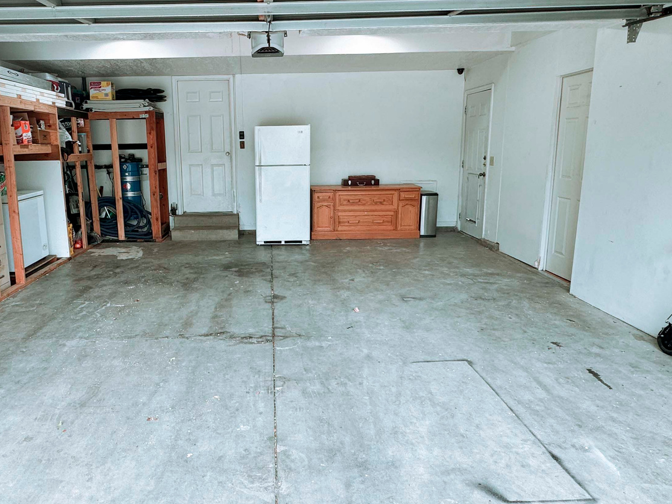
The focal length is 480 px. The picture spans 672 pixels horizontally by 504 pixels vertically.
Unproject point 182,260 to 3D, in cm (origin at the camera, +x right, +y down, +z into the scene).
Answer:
(-204, 11, 594)

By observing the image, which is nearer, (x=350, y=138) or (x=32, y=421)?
(x=32, y=421)

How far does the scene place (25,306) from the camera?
13.4ft

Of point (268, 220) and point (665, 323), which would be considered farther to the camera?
point (268, 220)

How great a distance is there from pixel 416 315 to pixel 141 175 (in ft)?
16.5

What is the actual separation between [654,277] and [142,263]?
16.7ft

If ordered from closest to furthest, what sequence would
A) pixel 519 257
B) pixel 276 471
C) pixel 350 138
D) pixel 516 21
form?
pixel 276 471, pixel 516 21, pixel 519 257, pixel 350 138

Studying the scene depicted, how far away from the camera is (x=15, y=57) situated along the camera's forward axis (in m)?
4.90

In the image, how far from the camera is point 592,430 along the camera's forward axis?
2.73 meters

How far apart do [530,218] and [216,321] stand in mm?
3922

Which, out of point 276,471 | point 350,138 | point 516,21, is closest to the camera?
point 276,471

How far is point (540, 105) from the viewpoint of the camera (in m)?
5.63

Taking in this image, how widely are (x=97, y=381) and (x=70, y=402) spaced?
0.84 feet

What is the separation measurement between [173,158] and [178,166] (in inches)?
5.6

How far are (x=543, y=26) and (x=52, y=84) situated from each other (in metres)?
5.15

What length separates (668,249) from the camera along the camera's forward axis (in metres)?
3.84

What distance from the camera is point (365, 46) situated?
225 inches

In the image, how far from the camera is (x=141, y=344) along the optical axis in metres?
3.44

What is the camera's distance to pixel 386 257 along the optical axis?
6336 millimetres

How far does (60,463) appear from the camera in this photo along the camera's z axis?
6.97ft

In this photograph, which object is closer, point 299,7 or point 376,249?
point 299,7

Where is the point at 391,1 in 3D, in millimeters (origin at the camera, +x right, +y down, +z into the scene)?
(320, -1616, 3124)

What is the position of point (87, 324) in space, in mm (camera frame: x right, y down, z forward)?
(-2122, 614, 3752)
